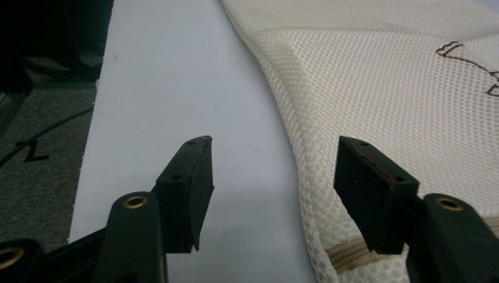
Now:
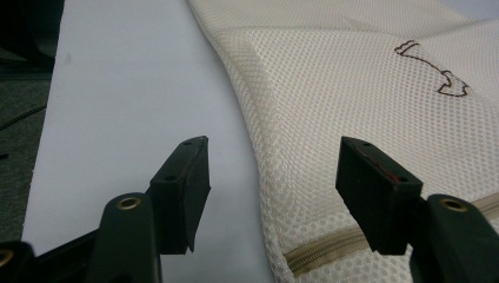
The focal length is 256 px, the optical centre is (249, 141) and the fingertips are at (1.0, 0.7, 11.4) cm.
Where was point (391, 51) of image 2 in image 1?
[432, 52]
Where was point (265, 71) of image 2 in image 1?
[303, 69]
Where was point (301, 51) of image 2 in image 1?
[339, 51]
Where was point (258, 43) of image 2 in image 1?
[295, 43]
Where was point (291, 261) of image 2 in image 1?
[333, 257]
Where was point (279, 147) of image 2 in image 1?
[319, 143]
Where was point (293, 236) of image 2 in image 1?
[336, 232]
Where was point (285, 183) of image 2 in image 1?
[326, 178]
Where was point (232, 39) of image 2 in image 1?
[269, 39]
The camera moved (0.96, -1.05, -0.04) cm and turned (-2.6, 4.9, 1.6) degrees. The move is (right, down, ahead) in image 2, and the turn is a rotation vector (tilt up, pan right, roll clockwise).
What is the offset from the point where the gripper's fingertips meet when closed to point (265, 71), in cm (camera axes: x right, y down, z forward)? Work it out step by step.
Match in image 1: (303, 69)
Lens distortion: small
Corrected for the turn = (303, 69) rotated by (2.6, -4.9, -1.6) degrees = (279, 56)
Disparity in y = 56 − 71 = -15 px
Pixels from centre = 56 − 141 = -85 px
Depth = (focal length × move down − pixels from centre × move ahead) ÷ disparity = (256 × (-1.05) − (-85) × (-0.04)) ÷ (-15) = (-268.8 − 3.4) ÷ (-15) = -272.2 ÷ (-15) = 18.1 cm
Right of the camera = (x − centre x) × depth ÷ focal length = (265 − 249) × 18.1 ÷ 256 = 1.1 cm
Down from the camera = (y − centre y) × depth ÷ focal length = (71 − 141) × 18.1 ÷ 256 = -4.9 cm
From the fingertips = (right, down, depth) − fingertips = (1.1, -4.9, 18.1) − (1.0, 0.7, 11.4) = (0.1, -5.6, 6.7) cm
Between the fingers? no
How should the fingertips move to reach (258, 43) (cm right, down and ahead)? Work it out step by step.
Match in image 1: (295, 43)
Lens distortion: small
Corrected for the turn = (295, 43) rotated by (2.6, -4.9, -1.6) degrees = (270, 30)
Disparity in y = 30 − 43 = -13 px
Pixels from centre = 30 − 141 = -111 px
Depth = (focal length × move down − pixels from centre × move ahead) ÷ disparity = (256 × (-1.05) − (-111) × (-0.04)) ÷ (-13) = (-268.8 − 4.44) ÷ (-13) = -273.24 ÷ (-13) = 21.0 cm
Right of the camera = (x − centre x) × depth ÷ focal length = (258 − 249) × 21.0 ÷ 256 = 0.7 cm
Down from the camera = (y − centre y) × depth ÷ focal length = (43 − 141) × 21.0 ÷ 256 = -8.0 cm
From the fingertips = (right, down, depth) − fingertips = (0.7, -8.0, 21.0) − (1.0, 0.7, 11.4) = (-0.3, -8.7, 9.6) cm
Between the fingers? no
